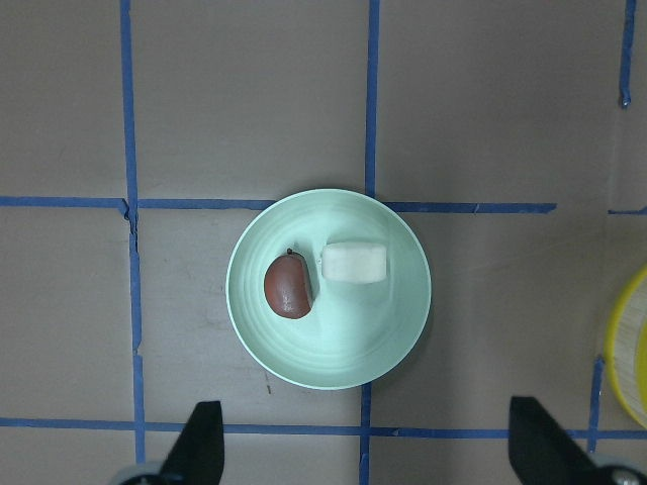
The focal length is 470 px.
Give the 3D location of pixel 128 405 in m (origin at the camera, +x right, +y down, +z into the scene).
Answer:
(-0.212, 0.173, 0.503)

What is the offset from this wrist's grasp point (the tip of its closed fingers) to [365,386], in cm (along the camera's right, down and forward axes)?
(2.9, 9.3, 33.7)

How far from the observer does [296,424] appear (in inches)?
19.82

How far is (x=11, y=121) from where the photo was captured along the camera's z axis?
1.537 feet

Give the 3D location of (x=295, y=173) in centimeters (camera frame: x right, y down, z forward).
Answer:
(-3.1, -7.2, 47.2)

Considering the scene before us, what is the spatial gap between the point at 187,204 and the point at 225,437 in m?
0.25

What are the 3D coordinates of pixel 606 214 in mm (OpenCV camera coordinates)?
(282, -30, 472)

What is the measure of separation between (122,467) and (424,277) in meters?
0.39

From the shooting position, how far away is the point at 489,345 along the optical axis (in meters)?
0.49

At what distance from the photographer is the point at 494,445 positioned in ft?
1.65

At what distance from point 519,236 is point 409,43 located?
220 millimetres

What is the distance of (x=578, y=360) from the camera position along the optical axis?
0.49 meters

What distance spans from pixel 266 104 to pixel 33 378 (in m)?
0.38

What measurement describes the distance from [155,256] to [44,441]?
24.2 cm

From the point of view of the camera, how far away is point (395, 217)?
1.470ft

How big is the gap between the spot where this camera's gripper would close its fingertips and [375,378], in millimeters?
321

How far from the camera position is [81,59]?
461mm

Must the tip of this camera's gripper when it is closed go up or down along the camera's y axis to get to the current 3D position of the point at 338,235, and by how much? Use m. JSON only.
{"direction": "up", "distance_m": 0.066}

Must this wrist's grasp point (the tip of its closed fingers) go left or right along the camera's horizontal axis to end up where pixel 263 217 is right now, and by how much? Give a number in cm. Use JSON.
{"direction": "left", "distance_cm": 7.3}

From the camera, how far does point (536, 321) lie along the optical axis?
48.6 centimetres

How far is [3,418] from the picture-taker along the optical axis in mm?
506

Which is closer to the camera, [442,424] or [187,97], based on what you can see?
[187,97]

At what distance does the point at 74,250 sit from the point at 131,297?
0.08m

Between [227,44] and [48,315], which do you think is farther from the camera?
[48,315]

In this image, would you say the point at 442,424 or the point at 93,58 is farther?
the point at 442,424
